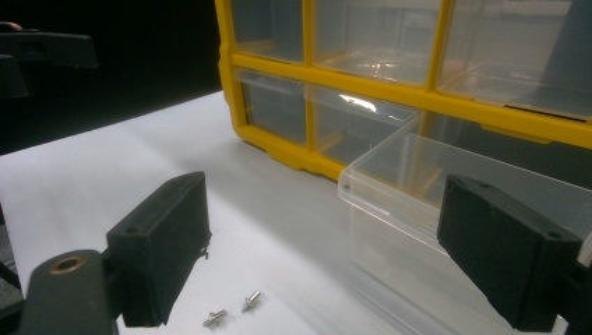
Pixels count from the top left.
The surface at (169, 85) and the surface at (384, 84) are 46.3 cm apart.
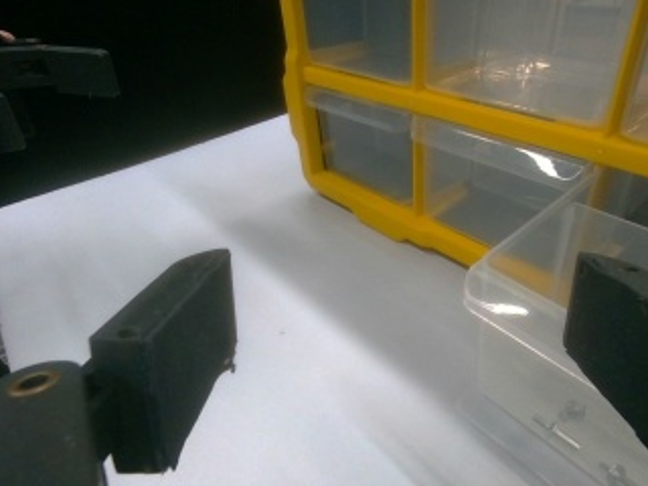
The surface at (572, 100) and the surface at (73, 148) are 51.3 cm apart.
